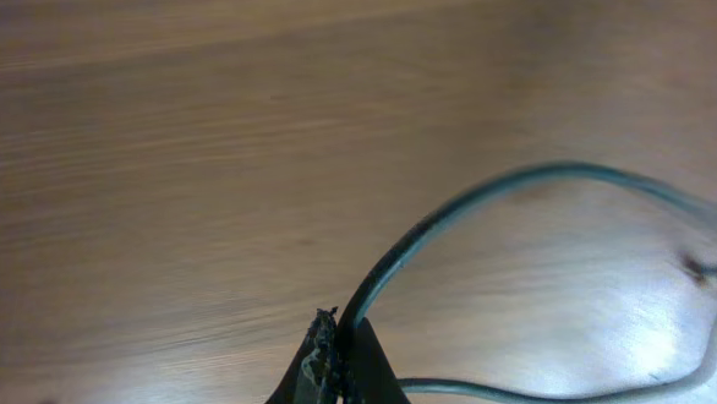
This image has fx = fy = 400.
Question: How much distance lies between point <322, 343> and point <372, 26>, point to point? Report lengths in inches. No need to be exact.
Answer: Around 13 inches, point to point.

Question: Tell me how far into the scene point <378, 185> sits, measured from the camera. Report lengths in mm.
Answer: The camera is 362 millimetres from point <378, 185>.

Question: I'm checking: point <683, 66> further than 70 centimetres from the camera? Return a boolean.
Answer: false

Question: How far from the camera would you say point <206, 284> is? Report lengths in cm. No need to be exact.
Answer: Roughly 36 centimetres from the viewpoint.

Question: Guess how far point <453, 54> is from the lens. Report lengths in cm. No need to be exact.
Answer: About 36 centimetres.

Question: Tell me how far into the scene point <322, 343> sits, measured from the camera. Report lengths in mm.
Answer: Estimated at 78 millimetres.

